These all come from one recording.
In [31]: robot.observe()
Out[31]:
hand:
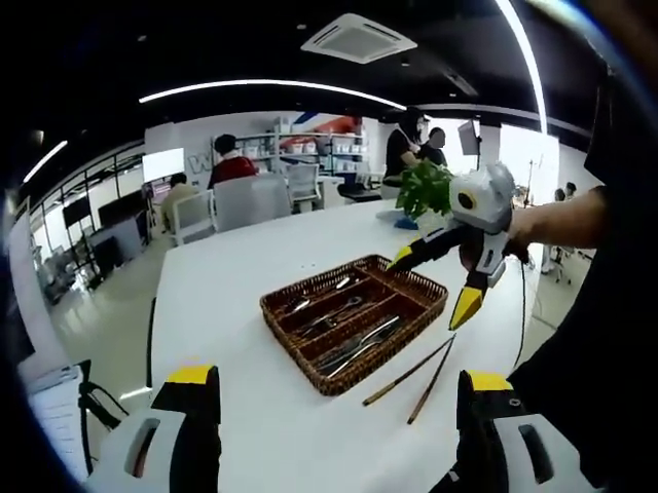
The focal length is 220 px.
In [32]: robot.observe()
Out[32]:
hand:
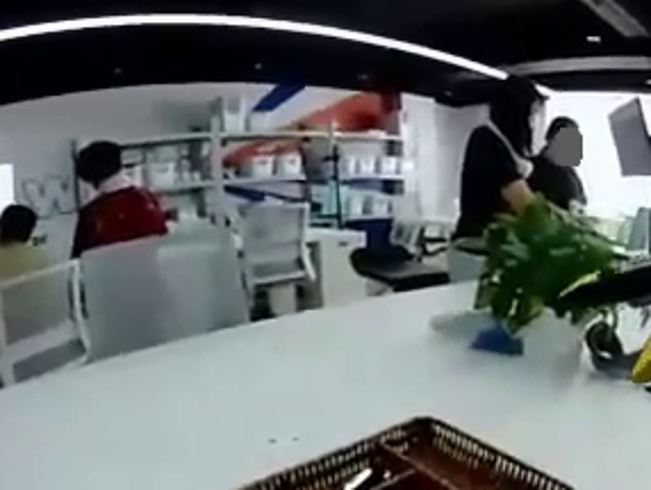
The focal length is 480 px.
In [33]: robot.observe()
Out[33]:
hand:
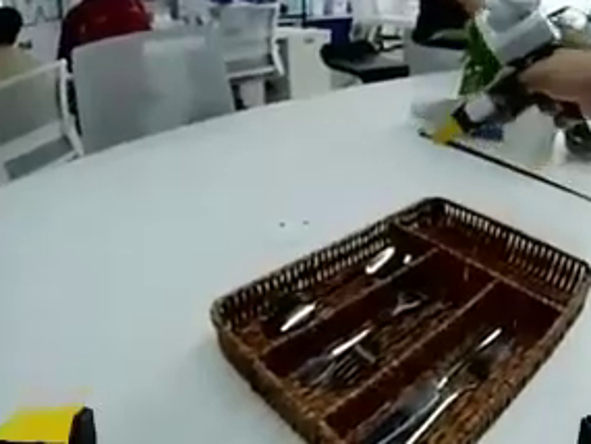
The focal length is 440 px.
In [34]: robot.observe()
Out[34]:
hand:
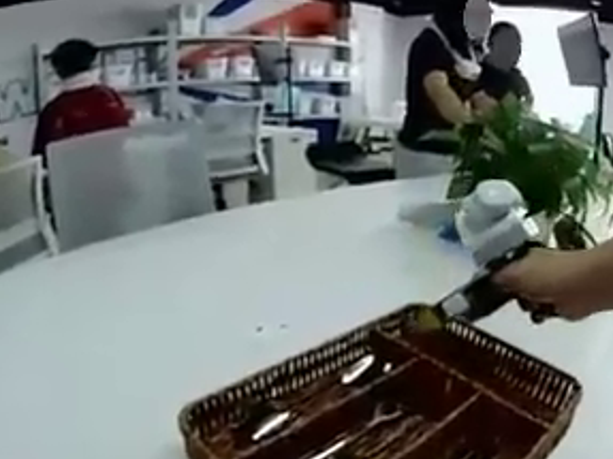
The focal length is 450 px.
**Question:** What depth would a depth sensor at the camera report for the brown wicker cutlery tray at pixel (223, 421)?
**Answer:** 16.1 in.

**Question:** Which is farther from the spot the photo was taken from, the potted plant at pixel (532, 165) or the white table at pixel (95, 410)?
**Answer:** The potted plant.

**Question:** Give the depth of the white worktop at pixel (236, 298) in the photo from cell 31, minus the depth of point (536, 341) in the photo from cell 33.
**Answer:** 4.8 in.

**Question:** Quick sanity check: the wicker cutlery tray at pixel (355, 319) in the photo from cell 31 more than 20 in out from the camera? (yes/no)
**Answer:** No.

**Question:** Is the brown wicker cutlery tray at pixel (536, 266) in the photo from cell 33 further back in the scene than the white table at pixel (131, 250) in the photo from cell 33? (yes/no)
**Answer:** No.

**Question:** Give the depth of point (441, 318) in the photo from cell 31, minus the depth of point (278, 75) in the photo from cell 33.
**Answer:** -97.9 in.

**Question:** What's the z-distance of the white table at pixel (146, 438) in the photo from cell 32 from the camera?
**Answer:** 25.5 in.

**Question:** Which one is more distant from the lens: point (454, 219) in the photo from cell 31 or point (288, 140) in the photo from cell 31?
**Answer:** Point (288, 140) in the photo from cell 31.

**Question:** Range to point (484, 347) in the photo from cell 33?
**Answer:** 15.4 in.

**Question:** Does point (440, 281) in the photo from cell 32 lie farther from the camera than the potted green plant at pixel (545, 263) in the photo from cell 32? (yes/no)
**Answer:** Yes.

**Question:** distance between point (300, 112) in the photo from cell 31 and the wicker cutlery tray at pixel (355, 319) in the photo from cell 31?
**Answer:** 206.2 in.

